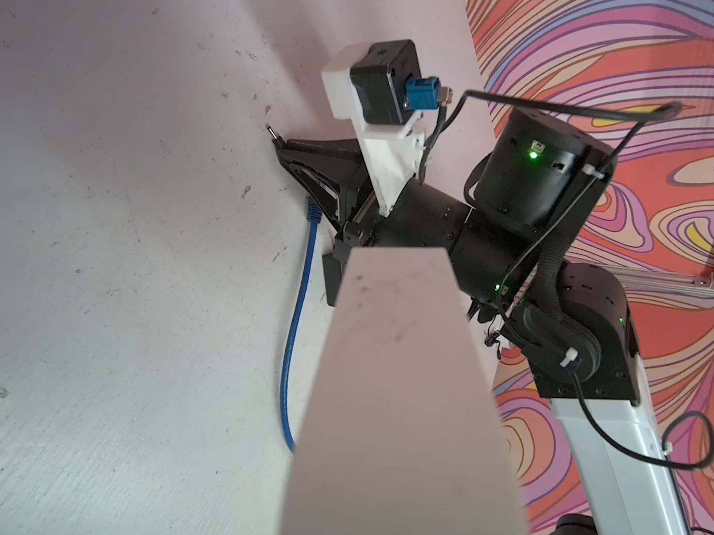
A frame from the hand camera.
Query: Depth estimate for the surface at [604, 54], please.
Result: I'd estimate 51.3 centimeters.
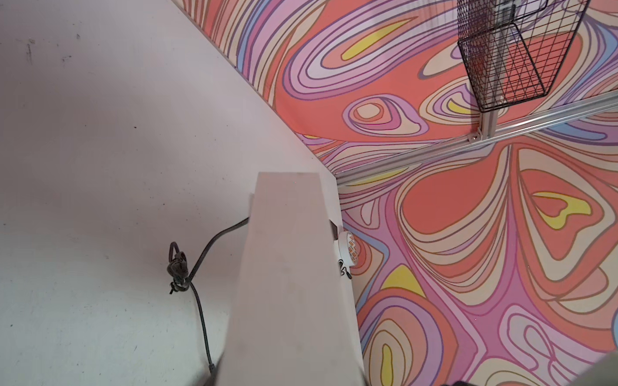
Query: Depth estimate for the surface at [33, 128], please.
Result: I'd estimate 20.8 centimeters.
